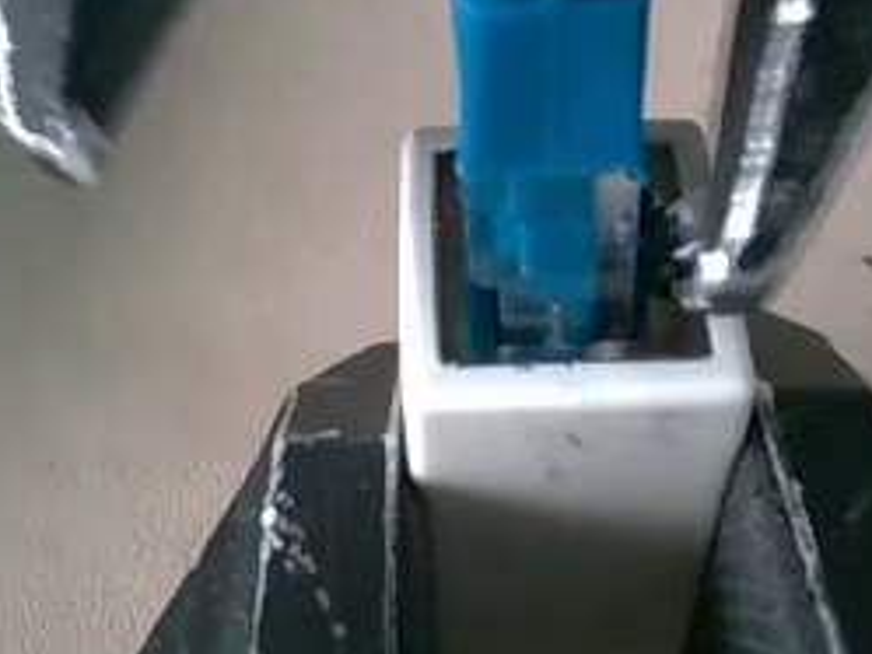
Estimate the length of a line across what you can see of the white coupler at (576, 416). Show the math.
True size ≈ 1.8 cm
Endpoints: (404, 416), (751, 416)
Apparent size = 751 − 404 = 347 px
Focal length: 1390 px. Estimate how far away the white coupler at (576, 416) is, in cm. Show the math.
Depth = focal length × true size / apparent size = 1390 × 1.8 / 347 = 7.2 cm
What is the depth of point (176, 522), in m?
0.100
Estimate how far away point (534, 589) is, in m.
0.081
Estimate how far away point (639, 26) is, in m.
0.066
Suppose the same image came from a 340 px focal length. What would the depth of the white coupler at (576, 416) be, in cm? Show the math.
Depth = focal length × true size / apparent size = 340 × 1.8 / 347 = 1.8 cm
